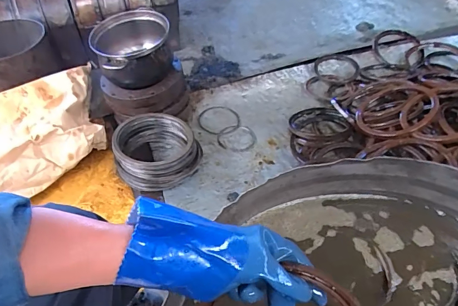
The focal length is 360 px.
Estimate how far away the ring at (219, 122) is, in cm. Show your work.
Edges: (197, 120), (241, 120)
True span: about 13.8 cm
Apparent span = 241 - 197 = 44 px
Distance = focal length * true span / apparent span = 360 * 13.8 / 44 = 112.9 cm
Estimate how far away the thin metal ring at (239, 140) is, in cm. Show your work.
Edges: (217, 138), (256, 138)
True span: about 12.0 cm
Apparent span = 256 - 217 = 39 px
Distance = focal length * true span / apparent span = 360 * 12.0 / 39 = 110.8 cm
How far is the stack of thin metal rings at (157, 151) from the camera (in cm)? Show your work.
Edges: (113, 155), (202, 155)
True span: about 24.4 cm
Apparent span = 202 - 113 = 89 px
Distance = focal length * true span / apparent span = 360 * 24.4 / 89 = 98.7 cm
